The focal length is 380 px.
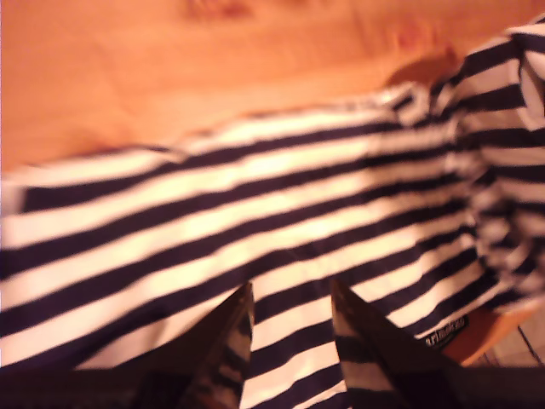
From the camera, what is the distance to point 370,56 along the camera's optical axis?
29.4 centimetres

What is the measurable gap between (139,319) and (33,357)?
4.6 centimetres

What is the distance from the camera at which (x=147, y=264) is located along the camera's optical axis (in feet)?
0.659

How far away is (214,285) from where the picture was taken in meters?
0.211

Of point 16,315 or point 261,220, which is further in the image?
point 261,220

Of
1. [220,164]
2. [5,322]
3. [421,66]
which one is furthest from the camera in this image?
[421,66]

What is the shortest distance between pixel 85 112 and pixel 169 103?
4.5cm

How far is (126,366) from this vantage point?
0.188 m

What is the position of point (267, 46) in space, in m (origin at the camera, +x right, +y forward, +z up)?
(-0.010, 0.259, 0.111)

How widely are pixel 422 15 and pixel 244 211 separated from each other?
0.239 m

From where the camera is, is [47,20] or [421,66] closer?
[47,20]

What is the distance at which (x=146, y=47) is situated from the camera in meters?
0.226

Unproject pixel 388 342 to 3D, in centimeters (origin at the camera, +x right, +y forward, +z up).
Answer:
(2.4, 8.9, -3.0)

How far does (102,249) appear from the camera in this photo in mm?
194

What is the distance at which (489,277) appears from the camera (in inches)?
11.46

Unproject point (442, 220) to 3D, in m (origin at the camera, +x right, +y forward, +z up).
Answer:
(0.119, 0.286, -0.006)

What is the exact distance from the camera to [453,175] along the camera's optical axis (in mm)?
292

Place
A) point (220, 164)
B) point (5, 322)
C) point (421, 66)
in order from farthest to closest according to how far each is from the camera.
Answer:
point (421, 66) > point (220, 164) > point (5, 322)

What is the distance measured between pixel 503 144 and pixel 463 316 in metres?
0.123

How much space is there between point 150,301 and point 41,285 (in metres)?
0.050

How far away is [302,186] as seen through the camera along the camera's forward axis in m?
0.246

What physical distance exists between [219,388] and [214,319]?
0.017 m
